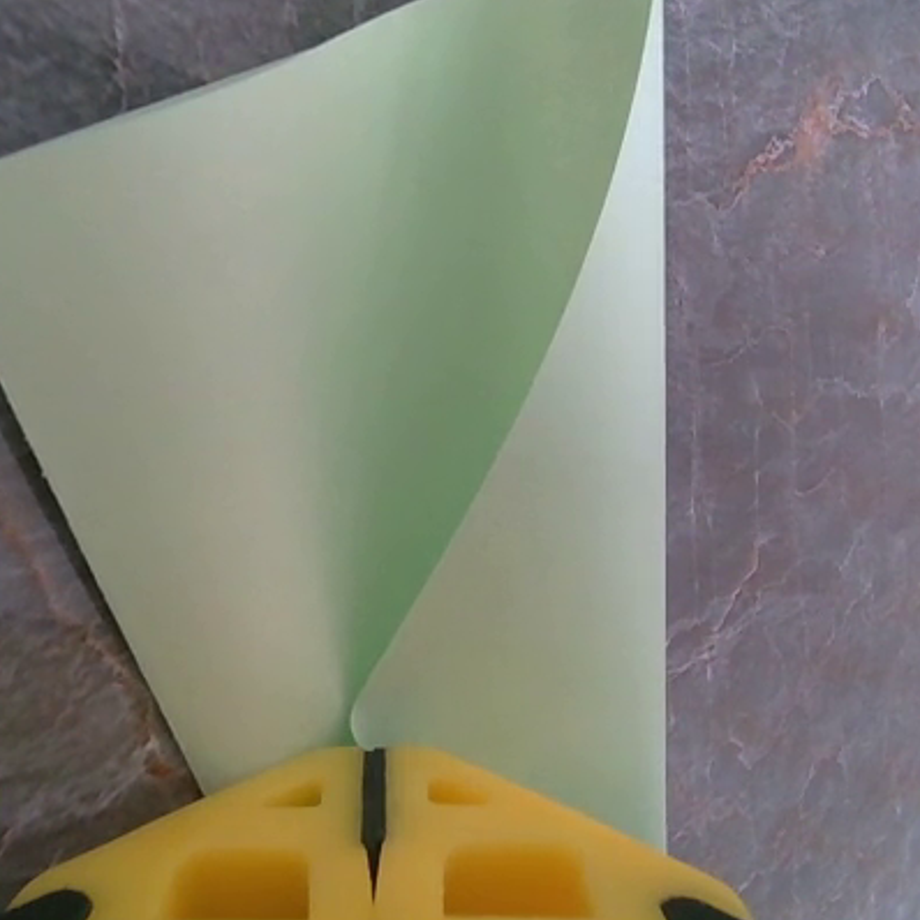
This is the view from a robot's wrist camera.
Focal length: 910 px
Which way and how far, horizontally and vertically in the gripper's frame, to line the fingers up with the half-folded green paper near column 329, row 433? Left 4 millimetres, then up 36 millimetres.
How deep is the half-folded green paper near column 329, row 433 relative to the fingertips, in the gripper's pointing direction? 11 millimetres.
